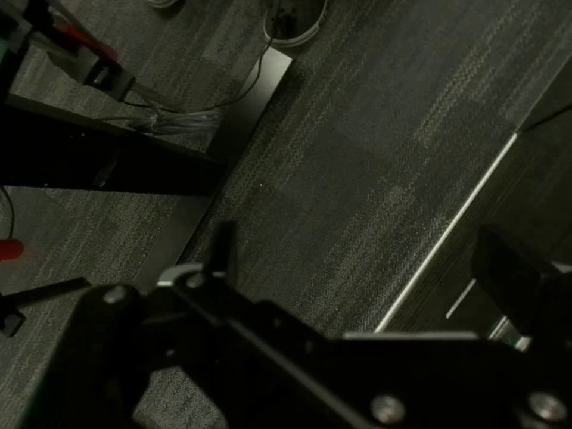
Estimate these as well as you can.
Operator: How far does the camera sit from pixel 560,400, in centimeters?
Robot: Approx. 6.9cm.
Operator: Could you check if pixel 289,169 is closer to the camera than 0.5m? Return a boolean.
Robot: False
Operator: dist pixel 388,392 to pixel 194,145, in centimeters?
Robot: Approx. 105.2cm.
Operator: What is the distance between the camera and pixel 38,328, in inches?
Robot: Approx. 49.1in.
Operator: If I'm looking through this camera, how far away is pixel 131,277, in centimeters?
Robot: Approx. 117.0cm.
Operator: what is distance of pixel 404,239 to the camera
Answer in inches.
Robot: Approx. 40.5in.
